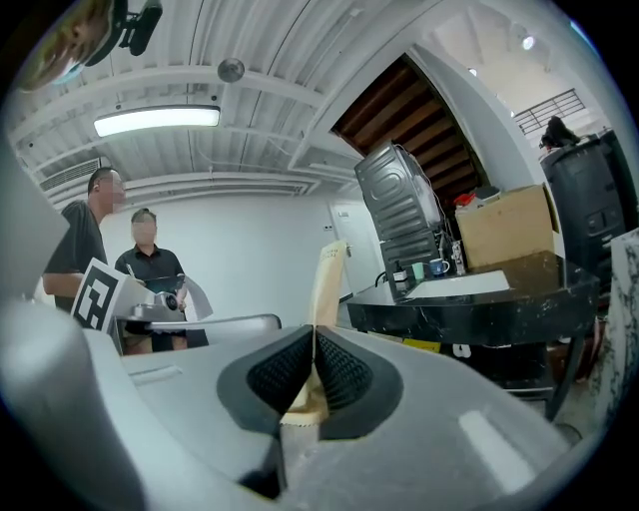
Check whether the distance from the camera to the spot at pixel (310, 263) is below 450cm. Yes.
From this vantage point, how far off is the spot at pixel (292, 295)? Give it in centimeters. Approximately 226cm.
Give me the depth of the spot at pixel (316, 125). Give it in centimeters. Approximately 143cm.
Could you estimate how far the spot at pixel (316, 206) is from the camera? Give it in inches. Approximately 116in.
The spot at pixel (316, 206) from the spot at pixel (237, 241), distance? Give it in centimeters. Approximately 165cm.
